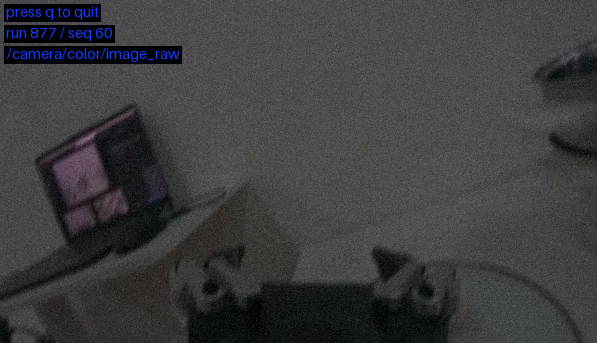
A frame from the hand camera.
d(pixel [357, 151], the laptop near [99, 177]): 0.619m
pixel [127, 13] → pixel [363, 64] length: 0.521m
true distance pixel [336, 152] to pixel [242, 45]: 0.297m
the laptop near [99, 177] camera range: 0.792m
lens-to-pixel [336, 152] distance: 0.697m
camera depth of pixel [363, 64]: 0.641m
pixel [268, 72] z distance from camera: 0.682m
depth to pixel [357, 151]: 0.687m
